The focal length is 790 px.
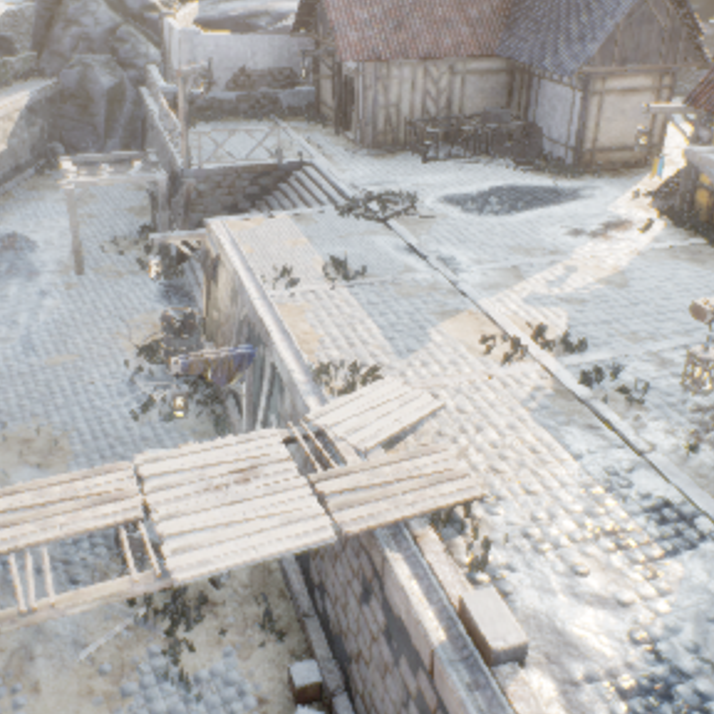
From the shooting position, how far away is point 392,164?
80.5 ft

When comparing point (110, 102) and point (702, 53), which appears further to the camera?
point (110, 102)

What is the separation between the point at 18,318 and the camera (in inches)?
861

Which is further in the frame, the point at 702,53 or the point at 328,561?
the point at 702,53

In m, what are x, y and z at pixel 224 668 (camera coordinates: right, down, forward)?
(-2.05, 4.65, 12.44)

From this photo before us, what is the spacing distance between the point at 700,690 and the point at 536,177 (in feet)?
57.7

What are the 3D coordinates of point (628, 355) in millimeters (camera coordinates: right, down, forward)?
(4768, -96, 14472)

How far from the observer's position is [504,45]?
83.5ft

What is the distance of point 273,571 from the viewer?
46.5 feet

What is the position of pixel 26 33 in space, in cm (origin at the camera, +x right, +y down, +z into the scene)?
(-1683, -1647, 3784)

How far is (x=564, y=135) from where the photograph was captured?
2442cm

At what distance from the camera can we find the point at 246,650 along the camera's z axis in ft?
41.8

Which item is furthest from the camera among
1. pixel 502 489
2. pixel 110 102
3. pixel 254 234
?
pixel 110 102

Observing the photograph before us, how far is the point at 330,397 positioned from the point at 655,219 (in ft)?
39.5

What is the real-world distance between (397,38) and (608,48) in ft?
21.2

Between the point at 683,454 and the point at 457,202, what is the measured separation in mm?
11275

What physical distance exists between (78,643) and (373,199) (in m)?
13.4

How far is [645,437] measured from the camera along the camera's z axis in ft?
40.5

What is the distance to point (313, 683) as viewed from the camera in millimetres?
11830

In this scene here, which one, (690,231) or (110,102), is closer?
(690,231)

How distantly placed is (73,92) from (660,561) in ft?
108

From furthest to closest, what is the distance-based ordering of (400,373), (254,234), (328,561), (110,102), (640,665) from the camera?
1. (110,102)
2. (254,234)
3. (400,373)
4. (328,561)
5. (640,665)

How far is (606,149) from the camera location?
24.1 meters
